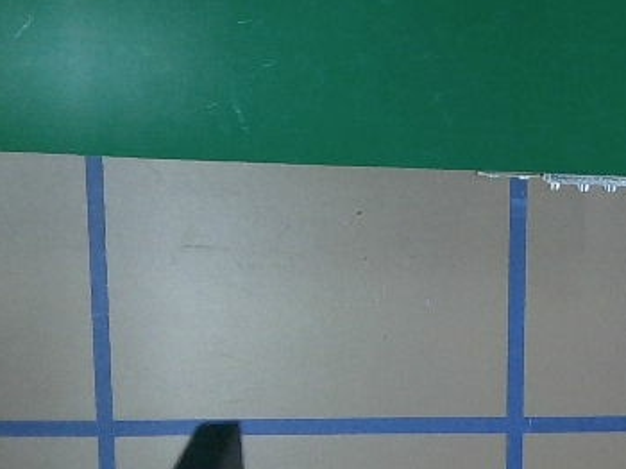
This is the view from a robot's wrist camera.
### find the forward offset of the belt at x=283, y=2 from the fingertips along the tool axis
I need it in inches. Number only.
10.0

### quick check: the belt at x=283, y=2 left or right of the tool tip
left

